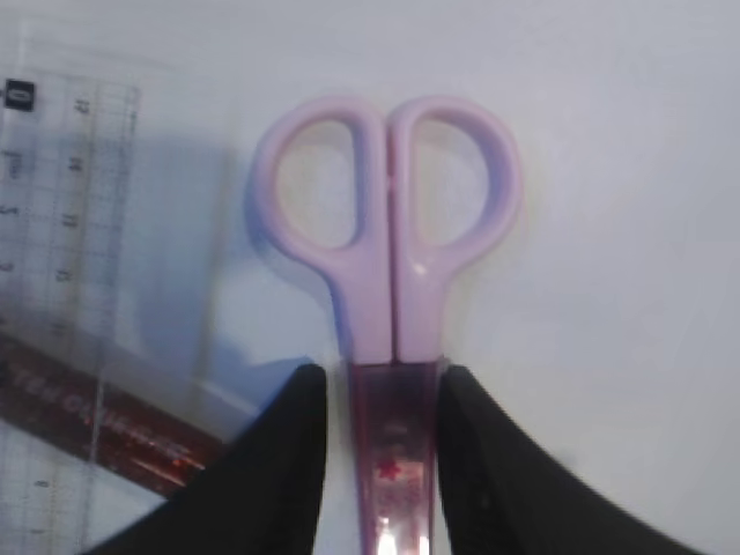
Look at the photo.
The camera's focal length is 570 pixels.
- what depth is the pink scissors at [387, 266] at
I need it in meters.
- The pink scissors at [387, 266] sits about 0.102 meters away.
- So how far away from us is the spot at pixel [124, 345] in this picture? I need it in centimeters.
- I'd say 10.6 centimeters.
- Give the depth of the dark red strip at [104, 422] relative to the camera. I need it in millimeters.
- 97 millimeters or so.
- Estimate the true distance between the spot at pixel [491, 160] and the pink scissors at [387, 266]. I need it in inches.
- The distance is about 1.1 inches.
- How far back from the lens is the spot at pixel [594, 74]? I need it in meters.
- Depth: 0.106 meters.
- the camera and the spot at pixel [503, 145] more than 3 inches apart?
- Yes.
